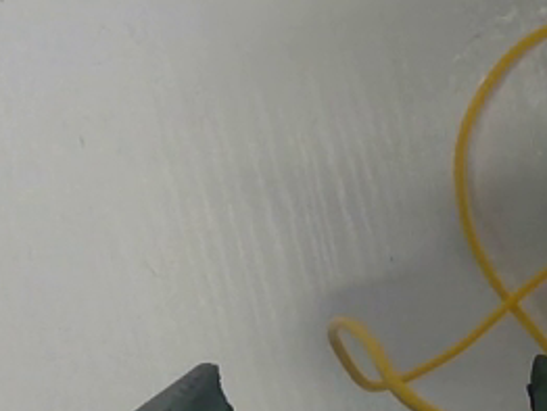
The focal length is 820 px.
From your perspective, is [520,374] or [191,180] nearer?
[520,374]

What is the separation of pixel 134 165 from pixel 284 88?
4.5cm

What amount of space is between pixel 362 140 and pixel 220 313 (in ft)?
0.180

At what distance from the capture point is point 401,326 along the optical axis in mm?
169

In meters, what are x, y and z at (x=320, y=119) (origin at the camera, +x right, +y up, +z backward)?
(0.010, 0.018, -0.173)

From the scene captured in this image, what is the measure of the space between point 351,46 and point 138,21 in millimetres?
53

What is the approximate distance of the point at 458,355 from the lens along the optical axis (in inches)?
6.45

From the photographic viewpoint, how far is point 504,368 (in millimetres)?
159

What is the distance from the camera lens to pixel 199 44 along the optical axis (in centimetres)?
18.6

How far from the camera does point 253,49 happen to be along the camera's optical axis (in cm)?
17.9

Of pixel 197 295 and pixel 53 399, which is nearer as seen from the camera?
pixel 197 295

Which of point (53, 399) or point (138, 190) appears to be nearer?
point (138, 190)

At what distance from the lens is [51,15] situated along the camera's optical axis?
206mm

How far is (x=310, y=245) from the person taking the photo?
7.01 inches

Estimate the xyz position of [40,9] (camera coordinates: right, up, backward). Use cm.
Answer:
(-5.4, 4.6, -20.7)

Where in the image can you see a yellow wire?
(462, 170)

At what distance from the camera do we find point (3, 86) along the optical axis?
0.217m
